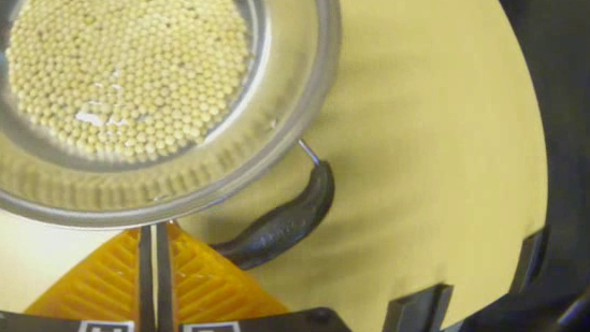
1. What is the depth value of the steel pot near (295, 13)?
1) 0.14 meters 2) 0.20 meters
2
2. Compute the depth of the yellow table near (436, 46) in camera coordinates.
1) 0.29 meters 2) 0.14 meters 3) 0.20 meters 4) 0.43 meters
1
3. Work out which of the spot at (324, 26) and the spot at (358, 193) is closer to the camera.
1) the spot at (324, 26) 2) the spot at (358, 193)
1
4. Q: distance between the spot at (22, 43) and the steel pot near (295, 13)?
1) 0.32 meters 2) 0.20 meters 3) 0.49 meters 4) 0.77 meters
2
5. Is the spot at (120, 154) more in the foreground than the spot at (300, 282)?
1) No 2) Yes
2
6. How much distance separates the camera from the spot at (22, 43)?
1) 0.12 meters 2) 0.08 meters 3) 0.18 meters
3
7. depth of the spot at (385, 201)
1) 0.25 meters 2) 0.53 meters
1
